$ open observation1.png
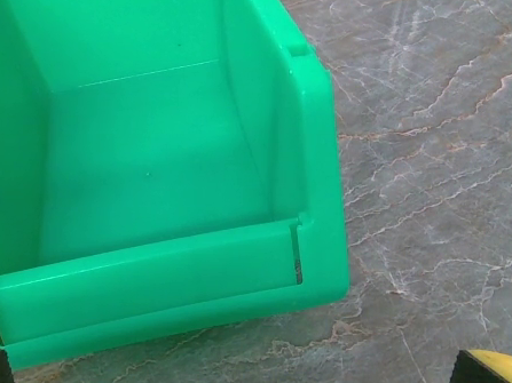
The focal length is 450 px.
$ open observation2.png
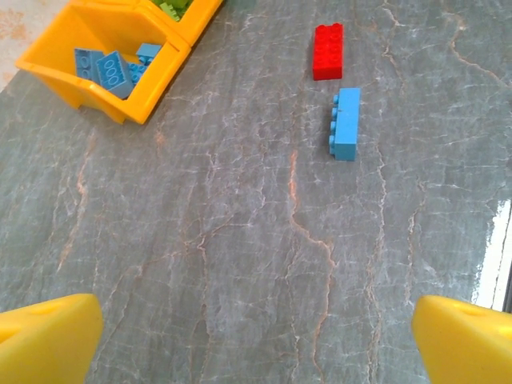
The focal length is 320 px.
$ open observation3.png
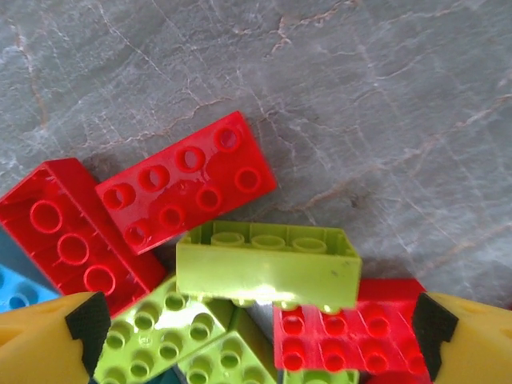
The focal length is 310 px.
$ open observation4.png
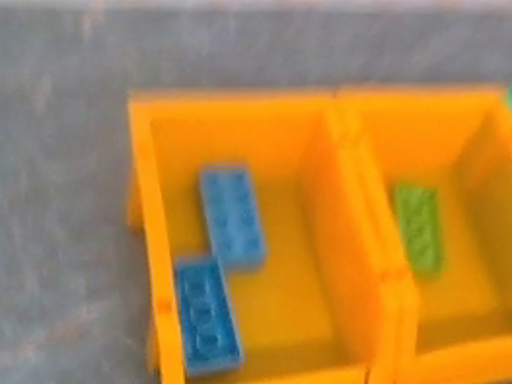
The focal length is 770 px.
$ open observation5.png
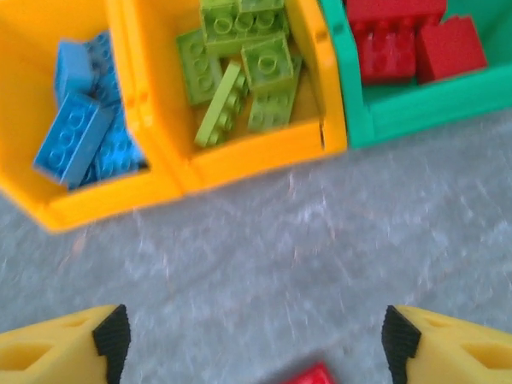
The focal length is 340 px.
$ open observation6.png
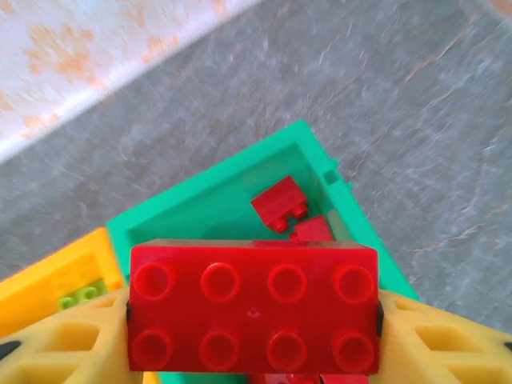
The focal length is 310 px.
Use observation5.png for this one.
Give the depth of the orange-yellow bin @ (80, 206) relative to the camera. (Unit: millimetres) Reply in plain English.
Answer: Roughly 252mm from the viewpoint.
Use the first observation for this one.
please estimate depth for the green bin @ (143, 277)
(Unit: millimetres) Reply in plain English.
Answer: Around 129mm.
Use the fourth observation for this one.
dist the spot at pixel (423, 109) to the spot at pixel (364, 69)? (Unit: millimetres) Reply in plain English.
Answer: Approximately 124mm.
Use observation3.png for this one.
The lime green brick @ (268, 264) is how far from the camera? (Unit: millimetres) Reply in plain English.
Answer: Around 108mm.
